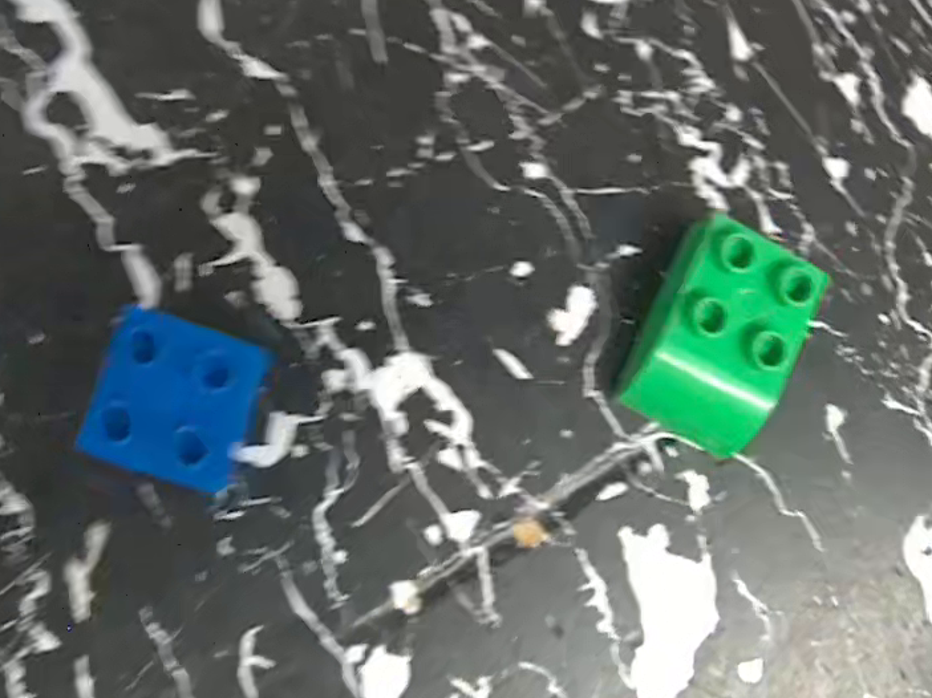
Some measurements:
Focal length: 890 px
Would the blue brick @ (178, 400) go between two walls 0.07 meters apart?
yes
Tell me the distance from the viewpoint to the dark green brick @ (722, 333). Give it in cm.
20.7
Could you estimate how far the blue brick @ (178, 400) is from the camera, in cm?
19.4
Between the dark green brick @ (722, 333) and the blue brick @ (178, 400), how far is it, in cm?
12.3
